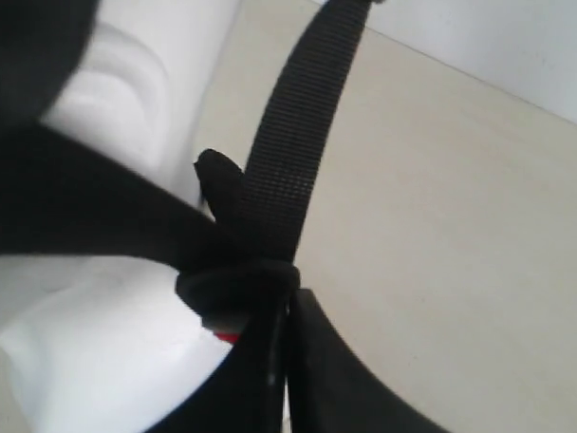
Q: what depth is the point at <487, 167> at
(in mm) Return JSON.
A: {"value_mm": 426}
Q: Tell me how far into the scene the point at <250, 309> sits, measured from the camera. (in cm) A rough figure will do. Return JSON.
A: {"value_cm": 11}
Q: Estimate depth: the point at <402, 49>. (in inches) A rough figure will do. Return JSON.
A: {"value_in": 23}
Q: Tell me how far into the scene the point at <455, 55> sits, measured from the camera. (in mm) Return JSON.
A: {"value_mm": 524}
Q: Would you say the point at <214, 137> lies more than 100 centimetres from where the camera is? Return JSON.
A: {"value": false}
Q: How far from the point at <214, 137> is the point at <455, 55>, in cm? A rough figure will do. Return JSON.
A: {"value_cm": 29}
